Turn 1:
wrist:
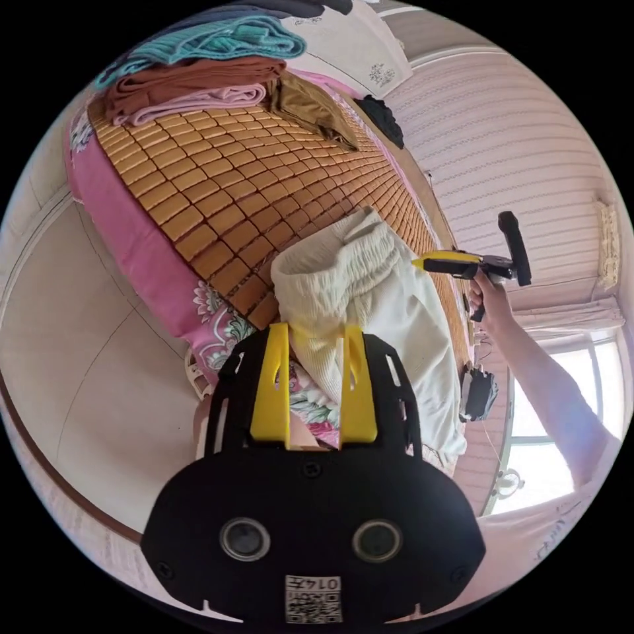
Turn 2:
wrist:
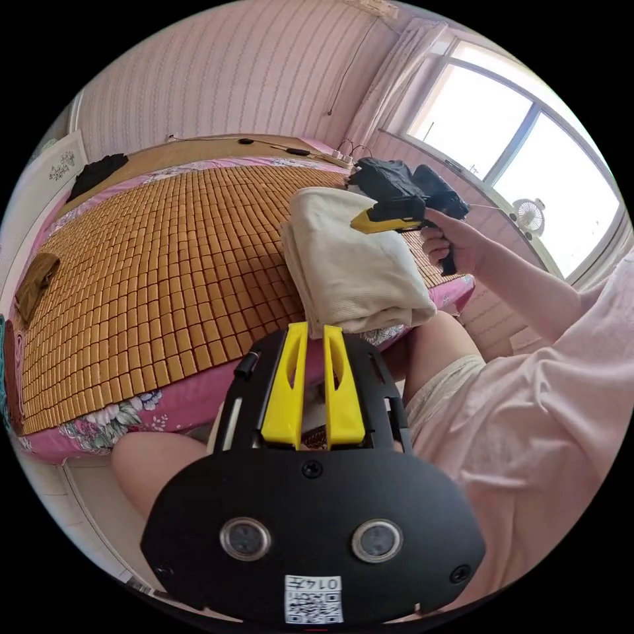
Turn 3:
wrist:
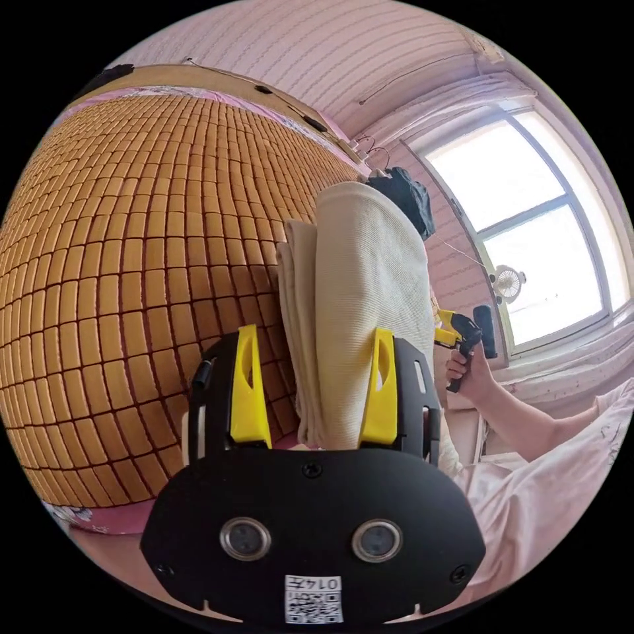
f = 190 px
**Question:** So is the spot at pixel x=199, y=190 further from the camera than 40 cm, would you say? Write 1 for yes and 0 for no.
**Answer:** 0

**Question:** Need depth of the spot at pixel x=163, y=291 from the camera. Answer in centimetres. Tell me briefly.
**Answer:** It's roughly 14.4 cm from the lens.

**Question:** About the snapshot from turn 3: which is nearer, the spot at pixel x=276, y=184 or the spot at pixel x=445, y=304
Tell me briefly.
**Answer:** The spot at pixel x=276, y=184 is nearer the lens.

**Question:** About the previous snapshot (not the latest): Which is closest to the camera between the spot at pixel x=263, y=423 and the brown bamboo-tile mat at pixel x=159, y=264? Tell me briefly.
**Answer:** The spot at pixel x=263, y=423 is the nearer one.

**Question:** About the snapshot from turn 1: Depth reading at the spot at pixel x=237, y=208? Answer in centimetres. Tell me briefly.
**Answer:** 17.3 cm.

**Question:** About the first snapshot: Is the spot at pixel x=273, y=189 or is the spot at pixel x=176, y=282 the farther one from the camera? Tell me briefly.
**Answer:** I think the spot at pixel x=273, y=189.

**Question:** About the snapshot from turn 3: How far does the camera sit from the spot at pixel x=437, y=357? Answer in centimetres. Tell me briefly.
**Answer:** Somewhere near 145.9 cm.

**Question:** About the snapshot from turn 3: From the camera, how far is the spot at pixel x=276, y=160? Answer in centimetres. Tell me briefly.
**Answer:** The depth is 33.3 cm.

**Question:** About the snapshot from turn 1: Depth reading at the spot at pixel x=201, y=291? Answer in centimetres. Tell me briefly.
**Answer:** Maybe 15.4 cm.

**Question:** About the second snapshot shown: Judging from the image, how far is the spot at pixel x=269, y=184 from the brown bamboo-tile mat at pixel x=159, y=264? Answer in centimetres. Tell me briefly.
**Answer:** About 51.9 cm apart.

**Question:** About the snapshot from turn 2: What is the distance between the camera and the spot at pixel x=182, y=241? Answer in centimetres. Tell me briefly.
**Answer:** 35.1 cm.

